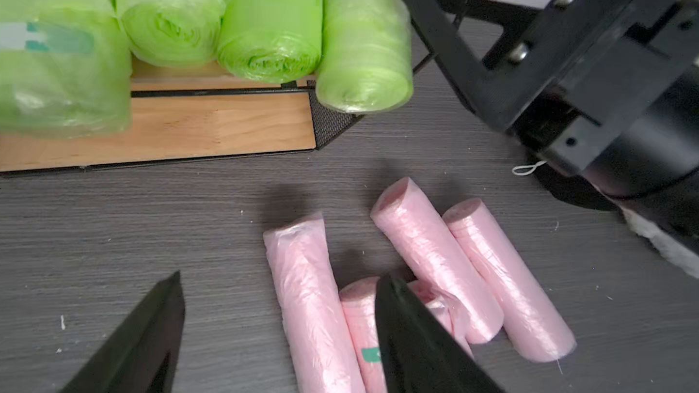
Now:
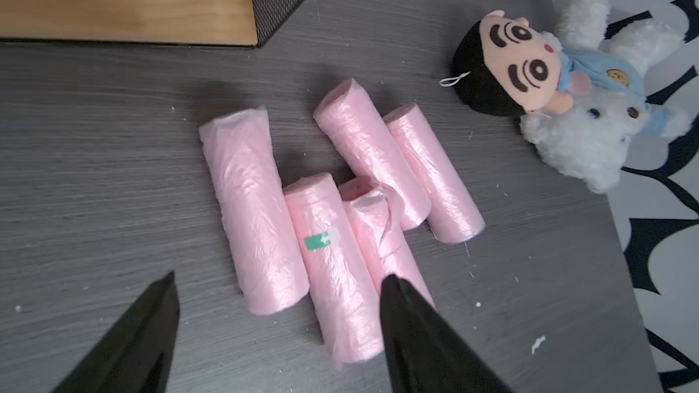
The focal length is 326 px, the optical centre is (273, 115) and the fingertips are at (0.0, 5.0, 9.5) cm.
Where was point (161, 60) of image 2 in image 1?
[233, 169]
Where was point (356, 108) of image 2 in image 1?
[413, 212]
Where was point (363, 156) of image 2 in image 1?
[422, 261]
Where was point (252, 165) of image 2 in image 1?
[309, 275]
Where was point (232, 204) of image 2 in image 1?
[291, 311]
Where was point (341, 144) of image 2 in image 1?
[400, 247]
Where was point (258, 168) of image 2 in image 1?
[315, 279]
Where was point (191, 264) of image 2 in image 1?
[255, 362]
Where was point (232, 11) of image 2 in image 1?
[293, 121]
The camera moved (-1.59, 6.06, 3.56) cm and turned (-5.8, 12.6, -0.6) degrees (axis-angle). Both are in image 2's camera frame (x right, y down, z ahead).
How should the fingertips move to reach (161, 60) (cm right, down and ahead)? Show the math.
In image 1: (233, 169)
Lens distortion: small, but non-square pixels can throw off triangulation
Estimated depth ≈ 27.8 cm
Right of the camera ≈ -9.6 cm
Down from the camera ≈ -4.4 cm
From the fingertips = (right, down, depth) - fingertips = (-9.6, -4.4, 27.8) - (0.0, 5.0, 9.5) = (-9.6, -9.4, 18.3) cm
Between the fingers? no
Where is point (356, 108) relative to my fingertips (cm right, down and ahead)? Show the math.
In image 1: (413, 212)
Lens distortion: small, but non-square pixels can throw off triangulation
Estimated depth ≈ 29.9 cm
Right of the camera = (x - centre x) * depth / focal length = (356 - 273) * 29.9 / 326 = 7.6 cm
Down from the camera = (y - centre y) * depth / focal length = (108 - 115) * 29.9 / 326 = -0.6 cm
From the fingertips = (right, down, depth) - fingertips = (7.6, -0.6, 29.9) - (0.0, 5.0, 9.5) = (7.6, -5.6, 20.4) cm
Between the fingers? no
